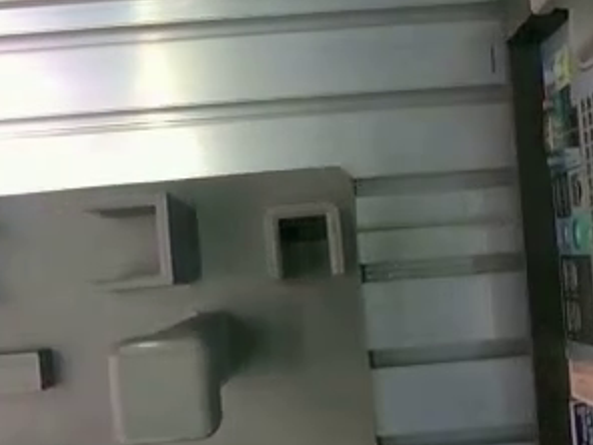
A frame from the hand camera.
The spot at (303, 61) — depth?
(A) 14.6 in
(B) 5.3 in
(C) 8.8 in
A
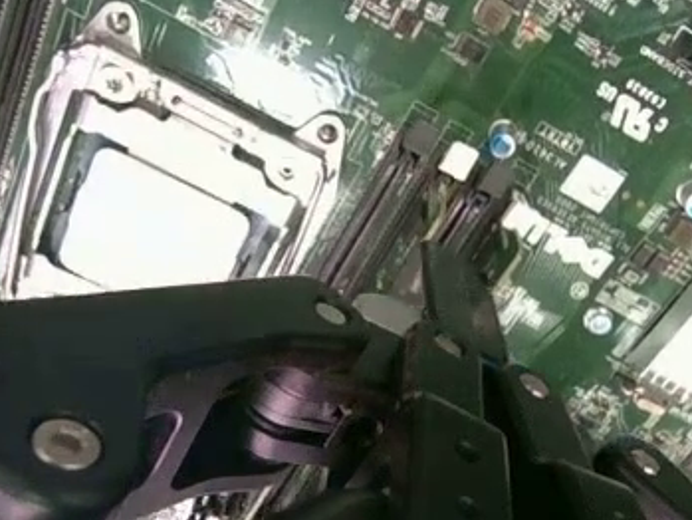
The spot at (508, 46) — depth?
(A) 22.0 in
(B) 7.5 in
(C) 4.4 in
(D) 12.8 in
B
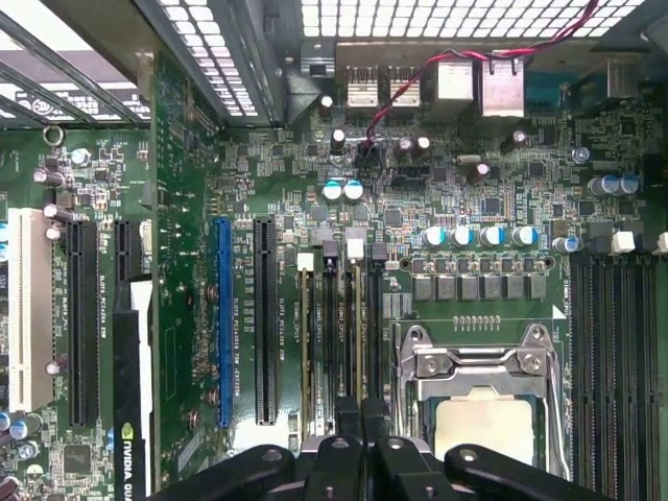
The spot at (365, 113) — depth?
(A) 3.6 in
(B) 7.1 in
B
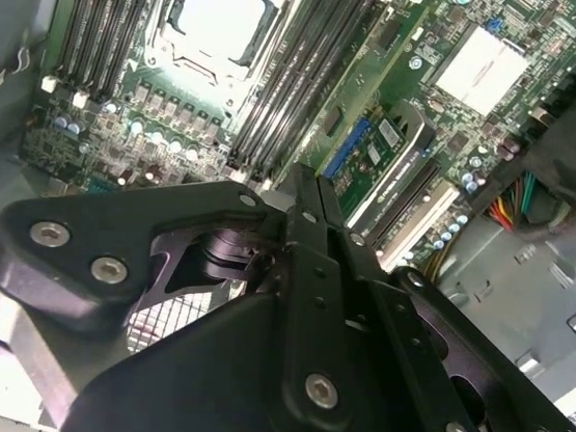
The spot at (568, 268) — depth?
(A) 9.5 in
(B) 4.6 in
A
